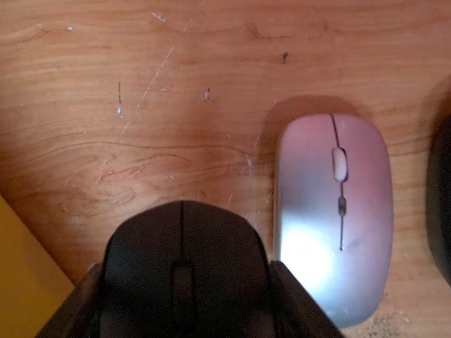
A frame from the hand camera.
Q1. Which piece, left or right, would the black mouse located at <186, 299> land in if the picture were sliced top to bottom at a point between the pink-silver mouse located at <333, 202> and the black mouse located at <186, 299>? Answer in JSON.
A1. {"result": "left"}

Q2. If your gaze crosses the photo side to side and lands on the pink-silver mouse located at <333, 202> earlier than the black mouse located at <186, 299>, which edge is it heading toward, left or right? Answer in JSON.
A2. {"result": "left"}

